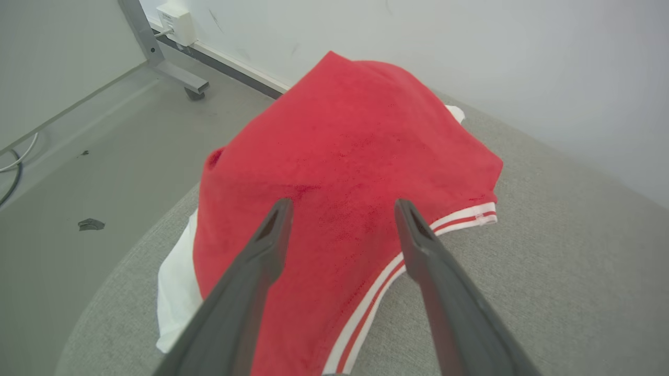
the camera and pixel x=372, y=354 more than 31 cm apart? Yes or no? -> no
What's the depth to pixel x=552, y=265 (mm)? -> It's roughly 216 mm from the lens.
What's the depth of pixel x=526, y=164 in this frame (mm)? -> Somewhere near 280 mm.
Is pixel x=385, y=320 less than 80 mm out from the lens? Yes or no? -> no
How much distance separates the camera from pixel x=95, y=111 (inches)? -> That's 26.6 in.
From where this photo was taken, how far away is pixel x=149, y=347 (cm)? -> 15.6 cm, roughly.
